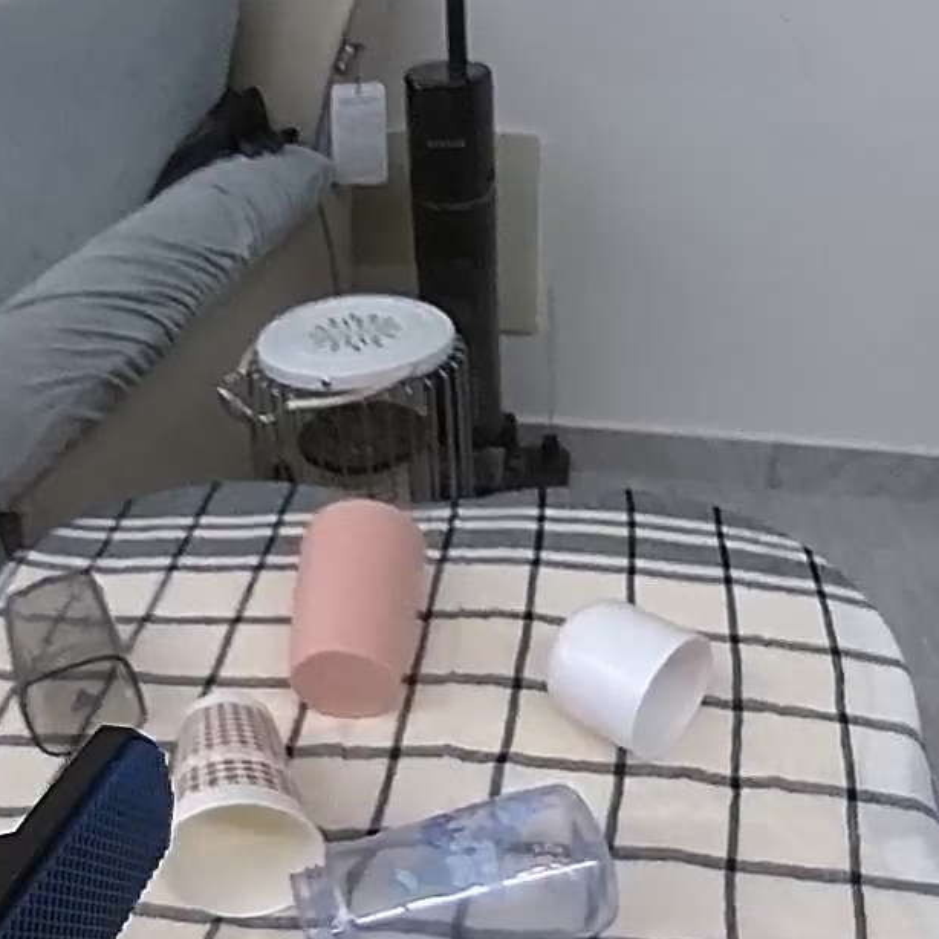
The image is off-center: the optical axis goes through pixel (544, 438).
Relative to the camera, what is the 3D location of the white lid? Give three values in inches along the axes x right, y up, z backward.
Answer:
[-6.5, 2.7, -30.6]
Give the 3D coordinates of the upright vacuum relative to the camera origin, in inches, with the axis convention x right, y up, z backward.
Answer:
[-5.1, 15.5, -44.4]
